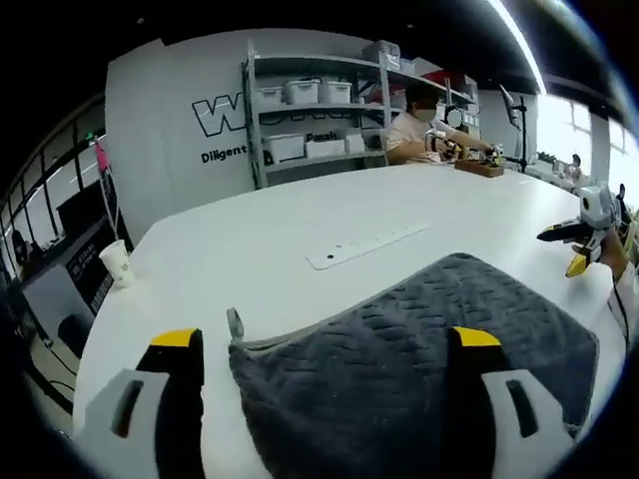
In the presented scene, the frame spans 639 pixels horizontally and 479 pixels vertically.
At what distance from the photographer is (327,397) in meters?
0.132

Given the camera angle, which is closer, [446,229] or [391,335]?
[391,335]

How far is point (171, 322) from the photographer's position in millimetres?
220

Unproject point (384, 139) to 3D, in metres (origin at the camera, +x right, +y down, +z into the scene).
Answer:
(0.431, -0.703, 1.317)

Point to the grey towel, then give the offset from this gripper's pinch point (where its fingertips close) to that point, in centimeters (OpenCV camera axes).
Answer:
(419, 369), offset (8.7, 6.3, 2.0)

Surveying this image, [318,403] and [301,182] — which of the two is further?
[301,182]

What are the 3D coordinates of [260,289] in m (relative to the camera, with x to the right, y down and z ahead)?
(-0.088, 0.070, 0.279)

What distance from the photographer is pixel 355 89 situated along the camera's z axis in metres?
2.389

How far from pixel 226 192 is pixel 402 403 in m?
2.522

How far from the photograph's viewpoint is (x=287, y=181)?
8.000 ft

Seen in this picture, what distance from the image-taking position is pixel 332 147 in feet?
7.302

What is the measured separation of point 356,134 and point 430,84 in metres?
1.606

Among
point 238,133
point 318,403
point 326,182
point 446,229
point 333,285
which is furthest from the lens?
point 238,133

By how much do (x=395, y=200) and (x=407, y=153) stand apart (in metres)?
0.826

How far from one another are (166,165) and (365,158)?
252.2cm

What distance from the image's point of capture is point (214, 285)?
292 mm

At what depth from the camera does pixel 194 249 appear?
0.406 meters

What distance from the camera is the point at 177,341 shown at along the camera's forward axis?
0.077 metres
